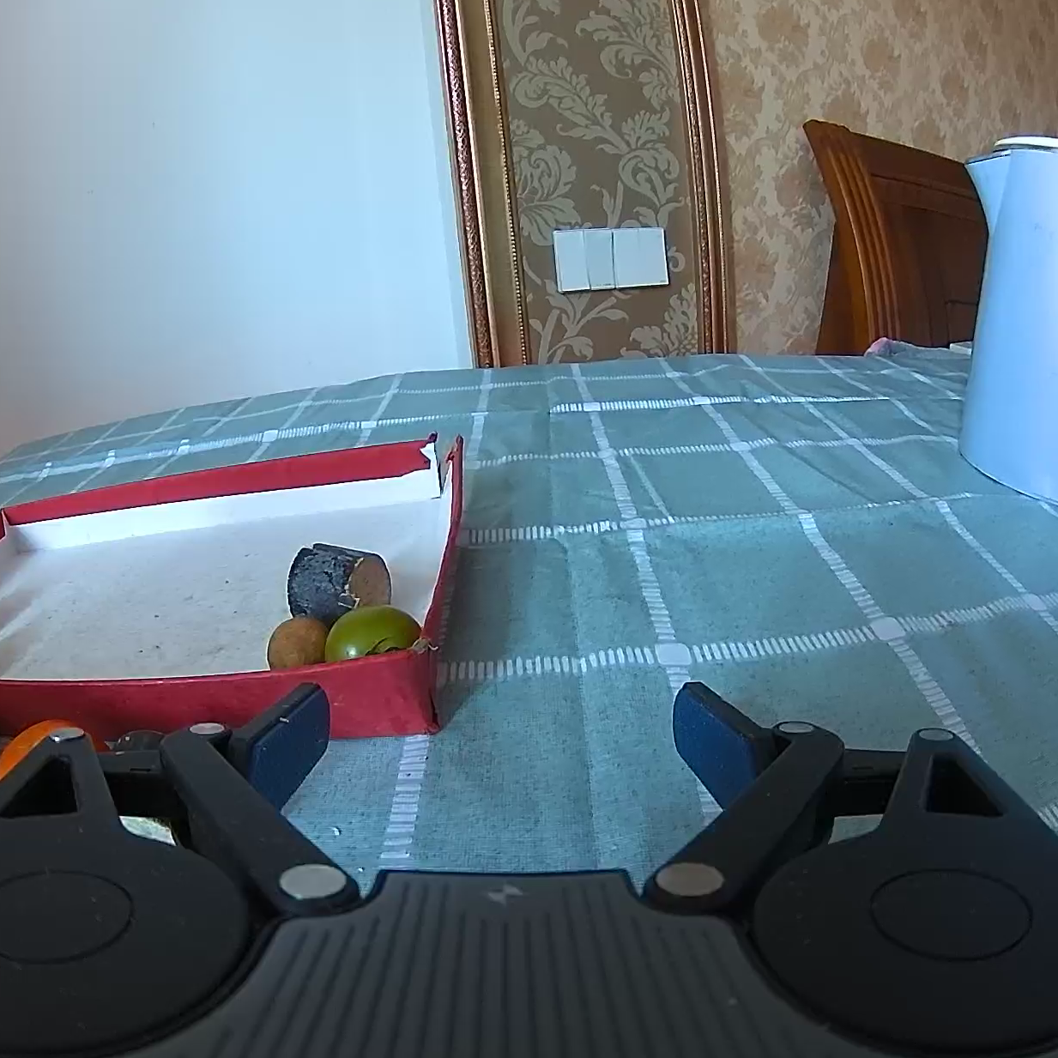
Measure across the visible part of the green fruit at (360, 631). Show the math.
Physical size ≈ 3.0 cm
Opposite edges: (327, 637), (416, 621)
Size in pixels = √((416 - 327)² + (637 - 621)²) = 90 px
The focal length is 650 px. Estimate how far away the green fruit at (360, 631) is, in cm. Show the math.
Depth = focal length × physical size / size in pixels = 650 × 3.0 / 90 = 21.7 cm
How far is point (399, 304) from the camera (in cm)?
89.2
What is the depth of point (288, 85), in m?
0.714
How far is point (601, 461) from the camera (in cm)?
40.2
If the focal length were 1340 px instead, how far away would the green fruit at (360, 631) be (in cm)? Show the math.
Depth = focal length × physical size / size in pixels = 1340 × 3.0 / 90 = 44.7 cm
